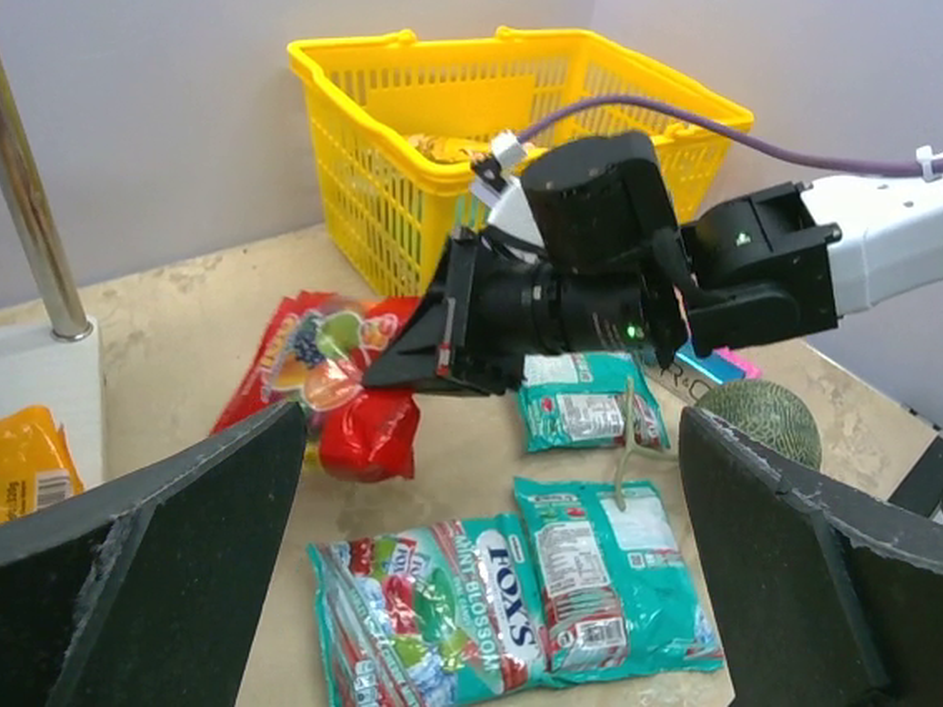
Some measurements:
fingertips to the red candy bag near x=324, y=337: 33cm
